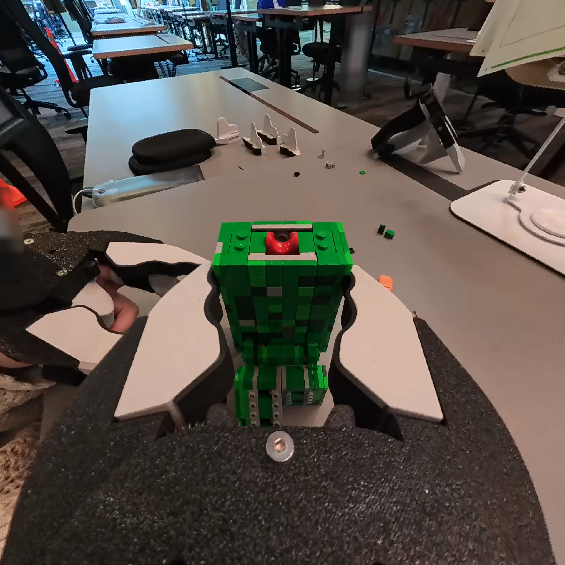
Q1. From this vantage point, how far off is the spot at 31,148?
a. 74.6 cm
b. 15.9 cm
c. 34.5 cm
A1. a.

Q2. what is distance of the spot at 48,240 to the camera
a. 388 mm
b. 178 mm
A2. b.

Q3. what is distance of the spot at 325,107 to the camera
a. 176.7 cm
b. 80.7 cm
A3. b.

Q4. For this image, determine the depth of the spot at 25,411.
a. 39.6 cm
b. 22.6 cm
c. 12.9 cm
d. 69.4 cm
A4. b.

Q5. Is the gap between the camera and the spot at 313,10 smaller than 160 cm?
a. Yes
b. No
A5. b.

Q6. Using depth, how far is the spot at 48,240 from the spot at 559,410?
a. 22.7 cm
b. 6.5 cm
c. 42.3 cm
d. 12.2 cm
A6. c.

